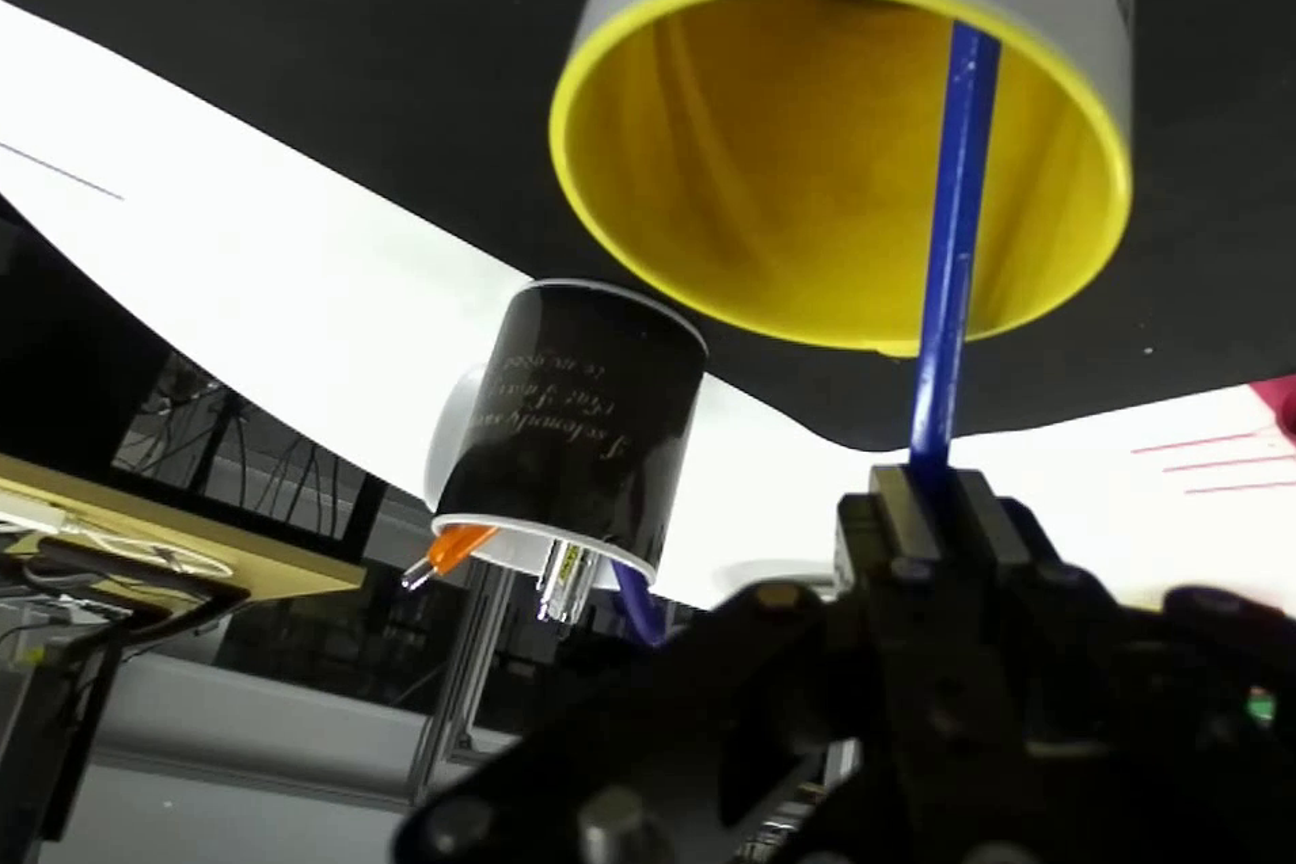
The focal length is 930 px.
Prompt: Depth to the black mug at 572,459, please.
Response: 33.3 cm

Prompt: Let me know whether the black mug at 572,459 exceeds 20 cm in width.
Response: No

